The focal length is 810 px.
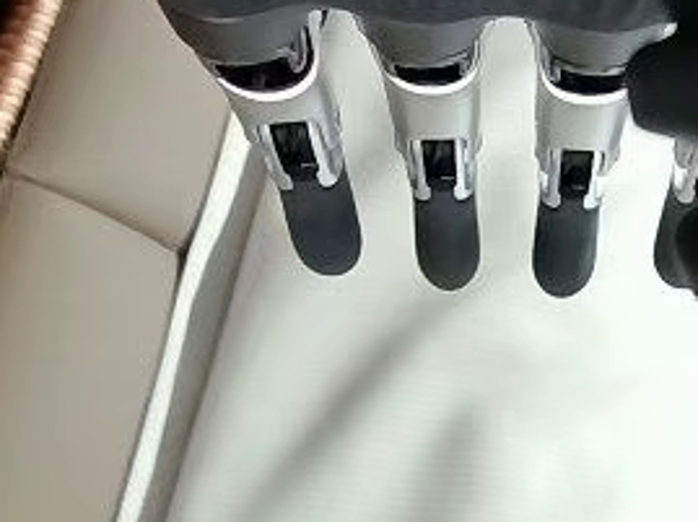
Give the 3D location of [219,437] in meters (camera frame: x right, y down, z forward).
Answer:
(-0.053, 0.073, 0.345)

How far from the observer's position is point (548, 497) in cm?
30.2

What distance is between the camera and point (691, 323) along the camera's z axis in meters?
0.367

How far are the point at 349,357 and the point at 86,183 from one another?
14.4 cm

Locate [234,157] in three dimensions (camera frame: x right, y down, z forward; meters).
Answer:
(-0.052, -0.047, 0.437)

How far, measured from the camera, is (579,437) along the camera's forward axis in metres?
0.317

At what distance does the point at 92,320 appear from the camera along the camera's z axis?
0.376 metres

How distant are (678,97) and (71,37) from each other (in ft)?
1.323

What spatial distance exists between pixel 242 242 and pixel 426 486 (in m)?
0.154

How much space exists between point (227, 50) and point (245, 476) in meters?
0.239

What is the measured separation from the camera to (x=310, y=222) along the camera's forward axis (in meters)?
0.168

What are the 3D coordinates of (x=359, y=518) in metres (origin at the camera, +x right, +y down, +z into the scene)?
(0.004, 0.098, 0.305)

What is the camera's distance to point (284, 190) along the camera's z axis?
16.1 centimetres

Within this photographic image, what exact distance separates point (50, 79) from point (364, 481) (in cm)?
23.0

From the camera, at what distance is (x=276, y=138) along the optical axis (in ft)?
0.488

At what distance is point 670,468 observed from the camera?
12.97 inches

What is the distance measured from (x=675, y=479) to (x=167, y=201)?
0.267m

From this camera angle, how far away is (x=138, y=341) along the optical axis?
1.249 ft
